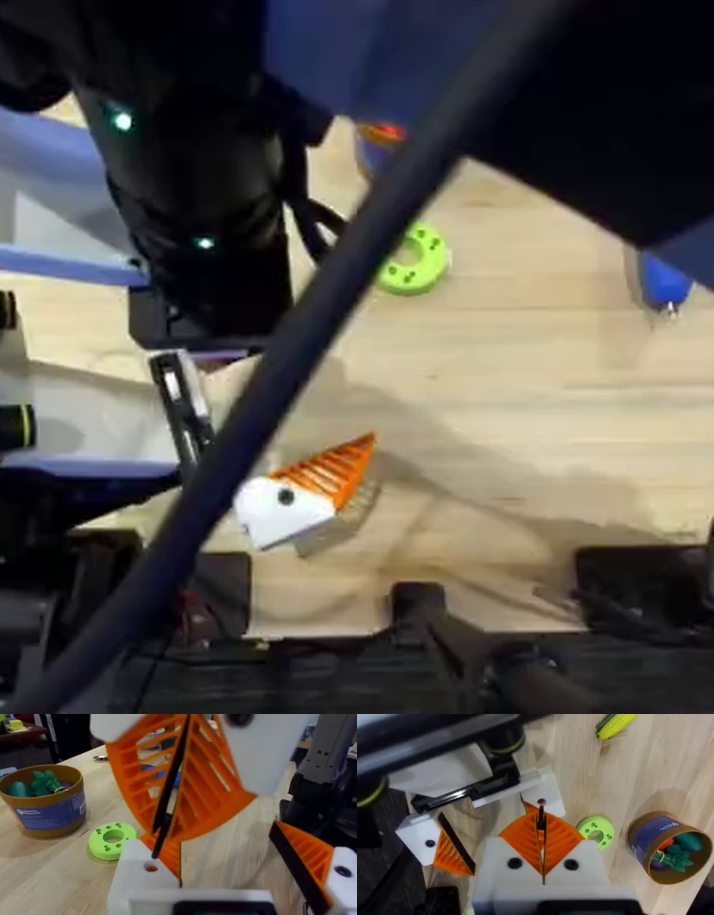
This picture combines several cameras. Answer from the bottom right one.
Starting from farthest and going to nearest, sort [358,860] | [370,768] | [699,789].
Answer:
[358,860] → [699,789] → [370,768]

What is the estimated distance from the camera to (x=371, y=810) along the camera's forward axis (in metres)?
1.24

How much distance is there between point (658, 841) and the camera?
0.39 m

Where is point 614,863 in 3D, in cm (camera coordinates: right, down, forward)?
(19.6, 13.5, 52.4)

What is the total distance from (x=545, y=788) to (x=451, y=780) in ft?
0.30

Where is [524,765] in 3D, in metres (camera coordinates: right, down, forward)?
(-0.026, -0.086, 0.380)

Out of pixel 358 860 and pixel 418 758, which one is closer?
pixel 418 758

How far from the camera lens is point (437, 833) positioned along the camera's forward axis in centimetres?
21.7

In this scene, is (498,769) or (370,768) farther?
(498,769)

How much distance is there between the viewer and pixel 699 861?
1.419 feet

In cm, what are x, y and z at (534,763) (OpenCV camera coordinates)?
(-0.8, -8.9, 38.2)

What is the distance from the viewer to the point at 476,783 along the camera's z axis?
0.18 metres

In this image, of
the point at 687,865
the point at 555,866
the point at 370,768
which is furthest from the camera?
the point at 687,865

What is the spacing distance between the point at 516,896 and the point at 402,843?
157.2 centimetres

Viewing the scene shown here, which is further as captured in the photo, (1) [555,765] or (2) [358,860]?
(2) [358,860]

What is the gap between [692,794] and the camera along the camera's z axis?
0.47 metres

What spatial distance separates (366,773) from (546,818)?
0.14 meters

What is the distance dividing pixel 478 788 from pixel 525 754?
0.672ft

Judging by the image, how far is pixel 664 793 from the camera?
0.45 metres

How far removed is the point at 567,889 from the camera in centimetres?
11.3

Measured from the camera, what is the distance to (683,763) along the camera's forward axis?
42.8 cm

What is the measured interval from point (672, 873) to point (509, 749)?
0.51 m

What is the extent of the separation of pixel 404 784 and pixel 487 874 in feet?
0.25
